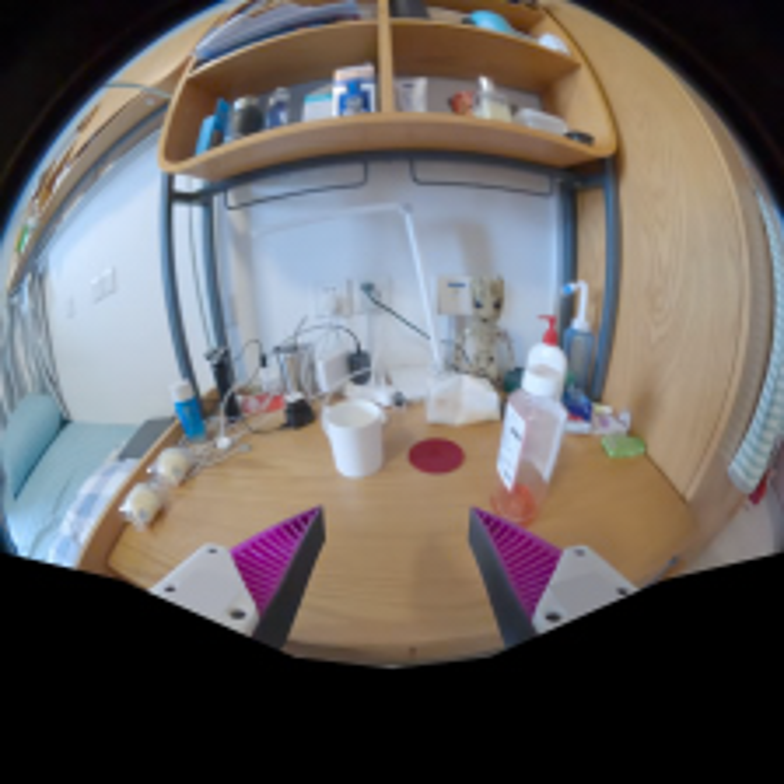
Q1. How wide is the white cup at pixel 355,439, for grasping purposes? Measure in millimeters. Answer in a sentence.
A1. The true width of the white cup at pixel 355,439 is 71mm.

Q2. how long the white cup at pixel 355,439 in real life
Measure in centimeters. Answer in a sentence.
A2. Along its longest axis, the white cup at pixel 355,439 measures 11cm.

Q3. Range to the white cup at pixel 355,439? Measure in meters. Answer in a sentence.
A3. The z-distance from the camera to the white cup at pixel 355,439 is 0.39m.

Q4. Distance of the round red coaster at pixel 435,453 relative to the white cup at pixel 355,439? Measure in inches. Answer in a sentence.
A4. The distance from the white cup at pixel 355,439 to the round red coaster at pixel 435,453 is 6in.

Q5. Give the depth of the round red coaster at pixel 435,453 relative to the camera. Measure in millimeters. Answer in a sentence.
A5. The distance between the lens and the round red coaster at pixel 435,453 is 467mm.

